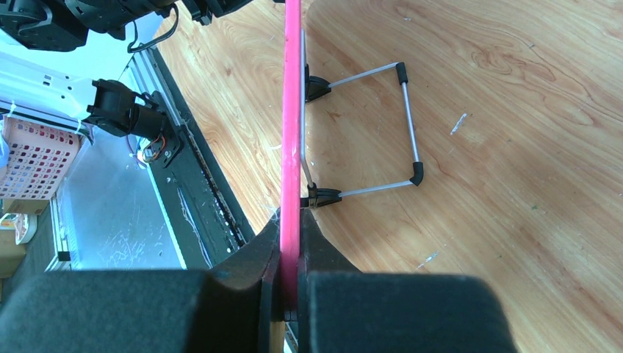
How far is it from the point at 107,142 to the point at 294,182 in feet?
2.97

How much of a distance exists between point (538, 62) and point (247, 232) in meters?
0.41

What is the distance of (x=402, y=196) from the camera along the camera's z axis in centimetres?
35.0

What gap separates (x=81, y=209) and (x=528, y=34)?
101.1 cm

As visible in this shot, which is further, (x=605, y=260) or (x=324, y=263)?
(x=605, y=260)

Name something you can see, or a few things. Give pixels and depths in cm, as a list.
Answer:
- pink basket [33,158]: 86.2 cm

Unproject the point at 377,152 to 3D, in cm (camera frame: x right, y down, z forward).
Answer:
(8.2, -2.7, 37.7)

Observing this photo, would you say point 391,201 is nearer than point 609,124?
No

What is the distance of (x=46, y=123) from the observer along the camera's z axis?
32.83 inches

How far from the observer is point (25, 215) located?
1.01 m

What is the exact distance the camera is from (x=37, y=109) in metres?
0.80

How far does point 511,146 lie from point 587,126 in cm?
5.7

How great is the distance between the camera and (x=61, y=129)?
34.19 inches

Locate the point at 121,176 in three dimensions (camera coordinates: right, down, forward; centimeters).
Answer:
(-44.3, 0.5, 74.3)

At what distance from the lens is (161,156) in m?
0.65

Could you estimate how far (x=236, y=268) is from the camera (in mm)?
78

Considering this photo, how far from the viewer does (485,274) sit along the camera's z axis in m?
0.29

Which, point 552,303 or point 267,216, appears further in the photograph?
point 267,216
